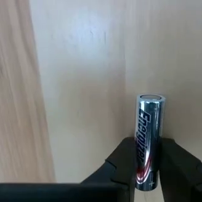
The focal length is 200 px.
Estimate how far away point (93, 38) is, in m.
0.078
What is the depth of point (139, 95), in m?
0.084
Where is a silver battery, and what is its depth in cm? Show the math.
Pixel: (148, 141)
Opposite edges: (135, 142), (160, 143)
Size in pixels = √((160 − 135)² + (143 − 142)²) = 25 px
True size ≈ 1.1 cm
Distance from the camera = focal length × true size / size in pixels = 200 × 1.1 / 25 = 8.8 cm
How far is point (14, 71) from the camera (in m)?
0.087
